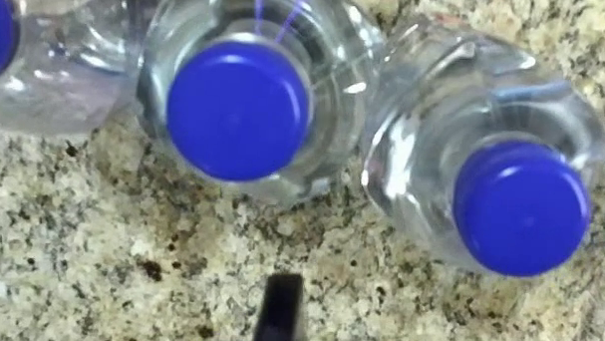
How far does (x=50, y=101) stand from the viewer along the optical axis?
20.0 centimetres

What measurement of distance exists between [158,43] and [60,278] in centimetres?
20.8

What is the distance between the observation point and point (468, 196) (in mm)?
161

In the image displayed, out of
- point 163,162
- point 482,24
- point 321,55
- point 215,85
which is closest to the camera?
point 215,85

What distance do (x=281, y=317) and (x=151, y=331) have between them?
255mm

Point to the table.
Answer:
(26,251)

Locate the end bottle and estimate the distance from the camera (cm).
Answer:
(486, 152), 16.6 cm

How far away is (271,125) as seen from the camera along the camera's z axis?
0.519ft

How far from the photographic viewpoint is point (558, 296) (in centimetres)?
35.5

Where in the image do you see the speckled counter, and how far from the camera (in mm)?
(95,281), 367 mm

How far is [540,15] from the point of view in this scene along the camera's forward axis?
12.65 inches

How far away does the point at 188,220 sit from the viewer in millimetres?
356

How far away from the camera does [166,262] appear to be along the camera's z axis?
36.2 cm

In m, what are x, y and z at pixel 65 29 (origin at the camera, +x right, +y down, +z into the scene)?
(-0.059, -0.035, 0.195)

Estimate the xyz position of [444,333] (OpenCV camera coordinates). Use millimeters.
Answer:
(72, 83, 364)

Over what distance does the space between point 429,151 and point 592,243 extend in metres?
0.197

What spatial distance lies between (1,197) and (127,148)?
0.065 meters

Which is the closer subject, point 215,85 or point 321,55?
point 215,85

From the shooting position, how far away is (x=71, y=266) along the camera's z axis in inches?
14.38

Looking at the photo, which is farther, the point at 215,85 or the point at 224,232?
the point at 224,232
